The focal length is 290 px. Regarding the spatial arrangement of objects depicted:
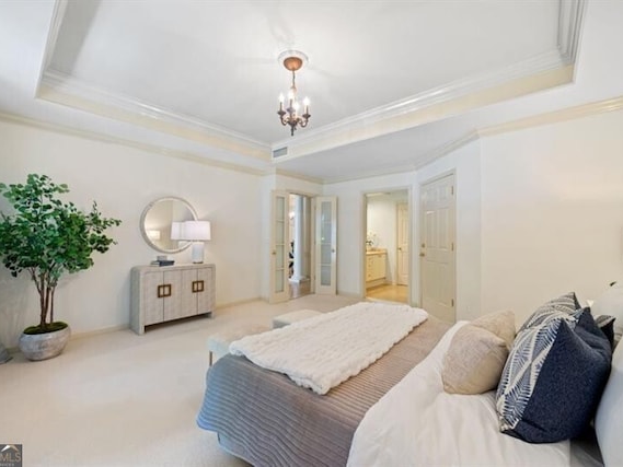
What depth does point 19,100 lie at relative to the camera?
2563mm

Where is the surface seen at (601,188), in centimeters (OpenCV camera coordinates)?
(260, -40, 264)

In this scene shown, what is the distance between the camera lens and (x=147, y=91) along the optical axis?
289 centimetres

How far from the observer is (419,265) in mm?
4725

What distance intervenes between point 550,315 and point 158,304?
3.80m

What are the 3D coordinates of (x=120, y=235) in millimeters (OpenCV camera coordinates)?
(-2432, 29, 3610)

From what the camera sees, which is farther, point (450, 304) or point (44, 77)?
point (450, 304)

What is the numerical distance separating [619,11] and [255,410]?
9.33ft

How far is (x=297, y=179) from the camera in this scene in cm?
560

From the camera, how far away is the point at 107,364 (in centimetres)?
263

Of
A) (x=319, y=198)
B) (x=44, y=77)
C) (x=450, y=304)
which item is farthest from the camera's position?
(x=319, y=198)

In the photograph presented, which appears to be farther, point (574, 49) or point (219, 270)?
point (219, 270)

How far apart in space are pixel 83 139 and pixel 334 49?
3050 mm

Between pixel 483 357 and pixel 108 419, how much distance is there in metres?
2.26

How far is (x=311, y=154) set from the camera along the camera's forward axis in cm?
425

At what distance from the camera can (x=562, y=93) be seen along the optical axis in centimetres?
248

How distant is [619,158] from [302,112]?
298cm

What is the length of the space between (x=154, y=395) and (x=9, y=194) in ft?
7.30

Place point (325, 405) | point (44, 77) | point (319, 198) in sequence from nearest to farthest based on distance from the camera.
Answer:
point (325, 405), point (44, 77), point (319, 198)

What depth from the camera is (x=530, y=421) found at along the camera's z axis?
916 millimetres

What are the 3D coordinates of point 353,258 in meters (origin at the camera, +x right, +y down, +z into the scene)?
(0.82, 0.50, 5.71)

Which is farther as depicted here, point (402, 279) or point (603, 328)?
point (402, 279)

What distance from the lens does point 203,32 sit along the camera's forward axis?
207cm
